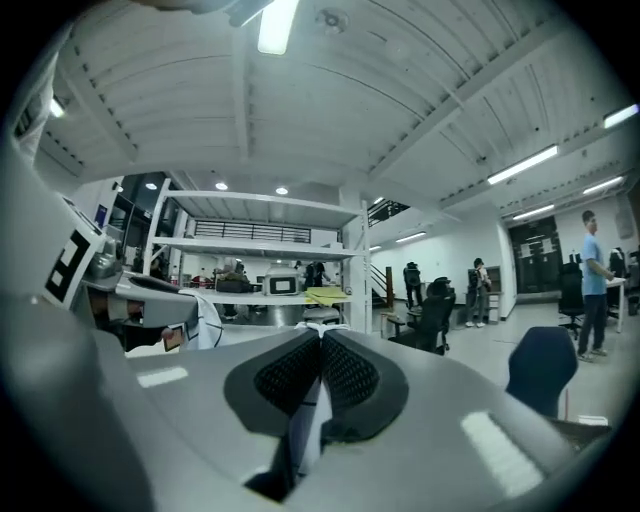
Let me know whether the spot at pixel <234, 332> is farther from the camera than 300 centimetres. No.
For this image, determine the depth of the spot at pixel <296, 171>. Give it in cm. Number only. 194
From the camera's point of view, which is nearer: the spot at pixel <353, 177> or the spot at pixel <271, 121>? spot at pixel <271, 121>
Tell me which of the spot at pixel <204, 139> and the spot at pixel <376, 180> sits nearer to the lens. spot at pixel <204, 139>
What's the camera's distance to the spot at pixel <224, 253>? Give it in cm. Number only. 140
